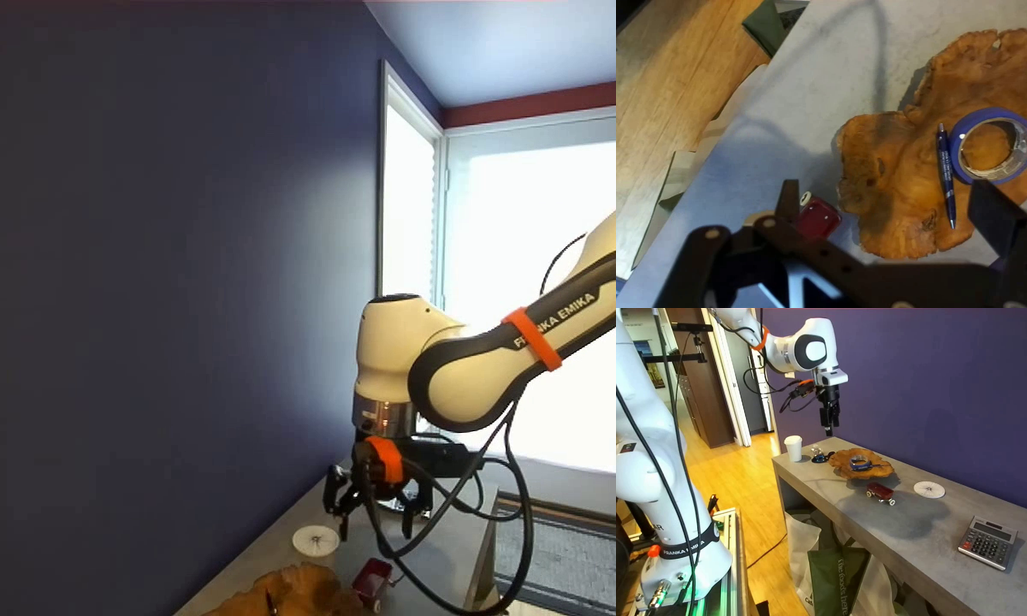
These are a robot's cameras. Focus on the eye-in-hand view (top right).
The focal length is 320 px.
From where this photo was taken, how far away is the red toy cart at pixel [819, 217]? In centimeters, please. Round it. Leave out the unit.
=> 41
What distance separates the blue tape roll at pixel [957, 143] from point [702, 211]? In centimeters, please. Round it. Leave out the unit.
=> 34
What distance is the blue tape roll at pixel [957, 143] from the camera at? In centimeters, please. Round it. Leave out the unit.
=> 37
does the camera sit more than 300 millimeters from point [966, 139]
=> Yes.
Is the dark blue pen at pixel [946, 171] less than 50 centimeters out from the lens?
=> Yes.
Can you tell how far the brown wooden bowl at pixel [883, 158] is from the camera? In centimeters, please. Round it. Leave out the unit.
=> 38
